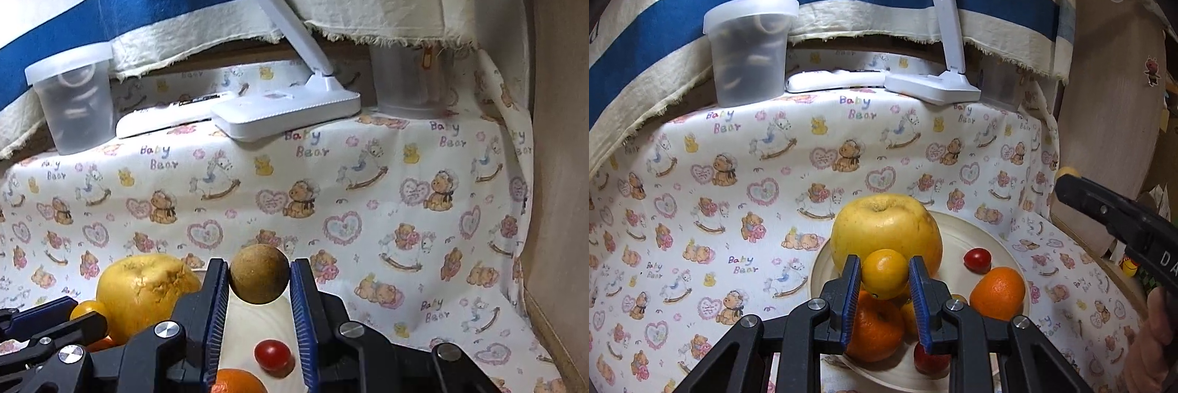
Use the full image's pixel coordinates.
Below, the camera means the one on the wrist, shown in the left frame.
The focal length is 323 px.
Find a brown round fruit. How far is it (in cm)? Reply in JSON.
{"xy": [259, 274], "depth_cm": 11.2}
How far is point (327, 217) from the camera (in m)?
0.29
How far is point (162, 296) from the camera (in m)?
0.20
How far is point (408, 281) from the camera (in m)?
0.27
